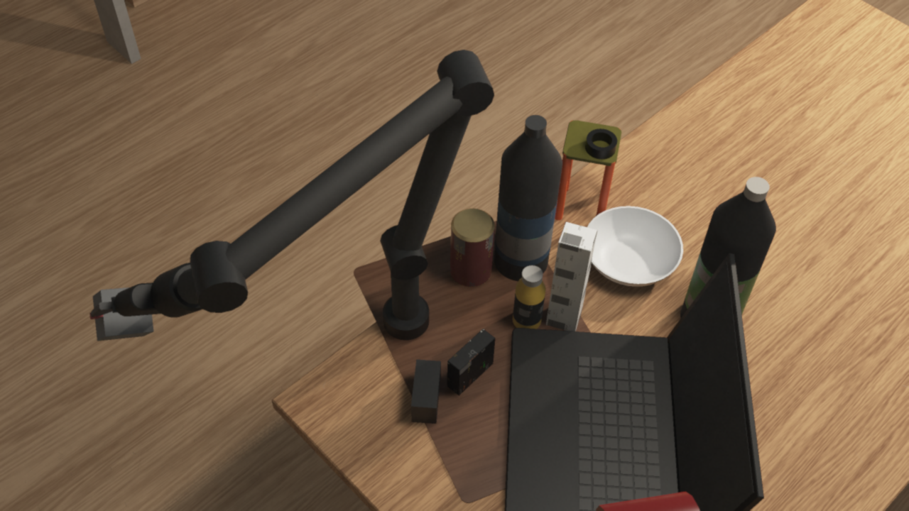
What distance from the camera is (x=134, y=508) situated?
2.084 meters

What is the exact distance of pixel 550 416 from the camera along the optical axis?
4.923 ft

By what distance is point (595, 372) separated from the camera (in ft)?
5.068

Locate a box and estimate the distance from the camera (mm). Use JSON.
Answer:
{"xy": [470, 362], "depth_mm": 1489}

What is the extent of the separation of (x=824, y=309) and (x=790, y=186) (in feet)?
0.841

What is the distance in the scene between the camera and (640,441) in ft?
4.847

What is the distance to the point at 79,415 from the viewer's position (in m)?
2.209

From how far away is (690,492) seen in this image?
1.389 m

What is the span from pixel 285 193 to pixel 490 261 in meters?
1.095

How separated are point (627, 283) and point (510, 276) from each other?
0.184 meters

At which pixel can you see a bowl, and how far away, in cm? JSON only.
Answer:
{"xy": [635, 245], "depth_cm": 170.6}

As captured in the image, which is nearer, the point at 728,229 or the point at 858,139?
the point at 728,229

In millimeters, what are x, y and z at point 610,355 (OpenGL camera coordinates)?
(233, -149, -1565)

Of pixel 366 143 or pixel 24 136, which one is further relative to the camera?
pixel 24 136

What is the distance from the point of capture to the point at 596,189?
178.6 cm

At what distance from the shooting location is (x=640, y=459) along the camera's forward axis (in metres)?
1.460

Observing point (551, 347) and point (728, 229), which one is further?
point (551, 347)

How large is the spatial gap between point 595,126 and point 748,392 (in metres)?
0.542

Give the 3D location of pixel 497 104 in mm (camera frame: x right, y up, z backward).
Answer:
(115, 404, -2800)
